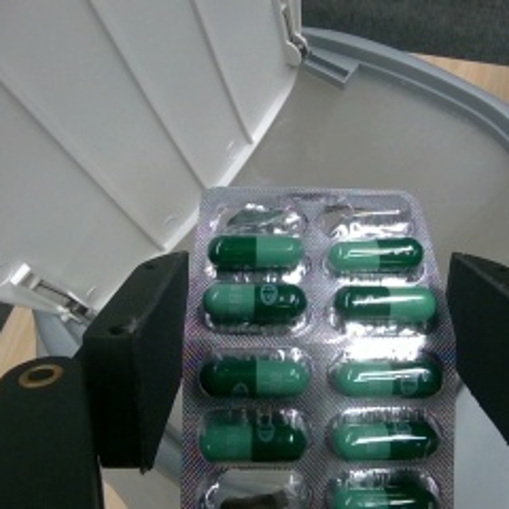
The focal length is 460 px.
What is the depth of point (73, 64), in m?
0.13
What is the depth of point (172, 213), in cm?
19.8
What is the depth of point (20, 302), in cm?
15.1
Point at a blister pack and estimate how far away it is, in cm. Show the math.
Position in the image: (323, 380)
Edge pixels: (185, 348), (454, 348)
Apparent span = 454 − 185 = 269 px
Actual span ≈ 4.8 cm
Distance from the camera = focal length × actual span ÷ apparent span = 460 × 4.8 ÷ 269 = 8.2 cm
